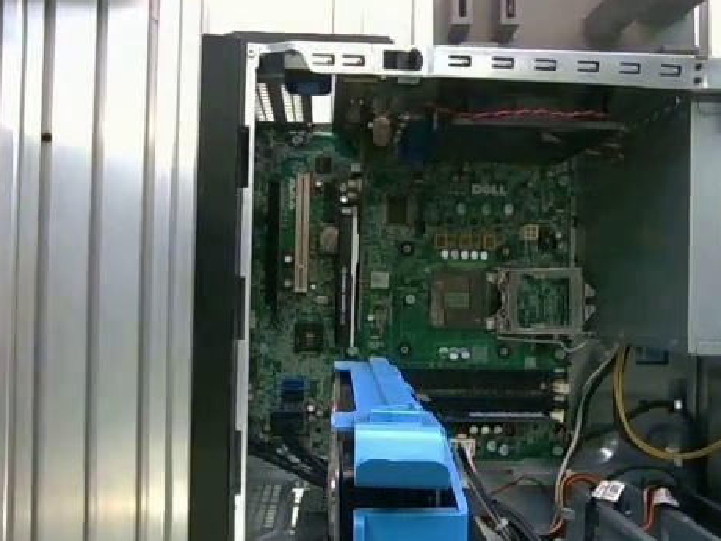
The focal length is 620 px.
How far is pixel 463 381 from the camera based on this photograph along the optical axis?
459mm

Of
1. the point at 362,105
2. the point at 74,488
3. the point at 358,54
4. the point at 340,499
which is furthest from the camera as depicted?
the point at 74,488

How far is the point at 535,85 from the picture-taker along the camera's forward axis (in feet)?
1.050

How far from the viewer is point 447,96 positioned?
336 millimetres

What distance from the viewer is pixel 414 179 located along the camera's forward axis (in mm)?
468

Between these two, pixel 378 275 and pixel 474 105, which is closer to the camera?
pixel 474 105

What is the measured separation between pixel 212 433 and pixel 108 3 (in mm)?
362

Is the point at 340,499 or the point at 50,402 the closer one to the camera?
the point at 340,499

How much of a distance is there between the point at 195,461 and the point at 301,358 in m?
0.167

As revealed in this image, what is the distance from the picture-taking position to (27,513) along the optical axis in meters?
0.458

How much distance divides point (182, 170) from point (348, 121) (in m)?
0.136

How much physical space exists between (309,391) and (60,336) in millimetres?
196

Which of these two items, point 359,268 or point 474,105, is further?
point 359,268

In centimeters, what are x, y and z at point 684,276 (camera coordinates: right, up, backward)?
(17.5, -0.3, -33.7)

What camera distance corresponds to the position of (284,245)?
1.497 ft

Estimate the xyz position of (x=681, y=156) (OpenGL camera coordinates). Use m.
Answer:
(0.176, 0.063, -0.345)

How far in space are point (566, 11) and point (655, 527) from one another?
383mm

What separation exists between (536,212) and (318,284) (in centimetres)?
17.3

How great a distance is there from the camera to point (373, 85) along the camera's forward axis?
33.9cm

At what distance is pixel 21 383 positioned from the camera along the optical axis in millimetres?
462

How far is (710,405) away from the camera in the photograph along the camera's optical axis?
18.42 inches

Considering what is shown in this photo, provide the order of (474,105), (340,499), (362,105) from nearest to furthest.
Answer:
(340,499), (474,105), (362,105)

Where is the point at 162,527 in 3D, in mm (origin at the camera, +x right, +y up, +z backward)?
(-151, -196, -464)
